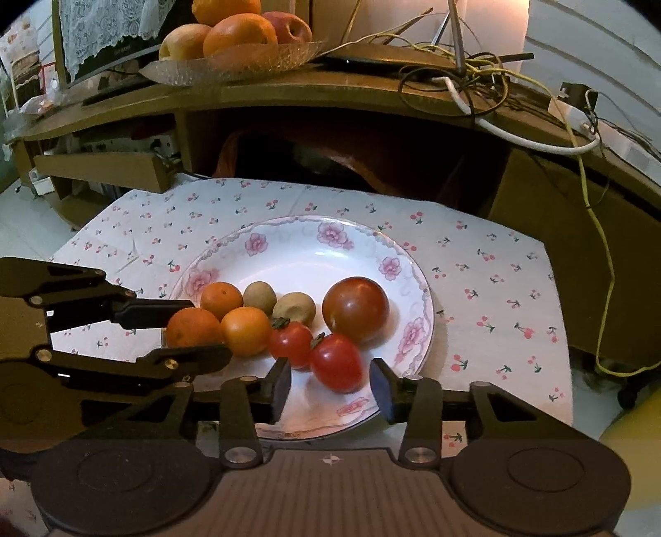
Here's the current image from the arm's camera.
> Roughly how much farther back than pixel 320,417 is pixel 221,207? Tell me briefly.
The gap is 6.7 in.
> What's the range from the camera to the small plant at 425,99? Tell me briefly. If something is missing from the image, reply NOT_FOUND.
NOT_FOUND
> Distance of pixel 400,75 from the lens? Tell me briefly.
The camera is 10.4 in from pixel 400,75.
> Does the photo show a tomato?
yes
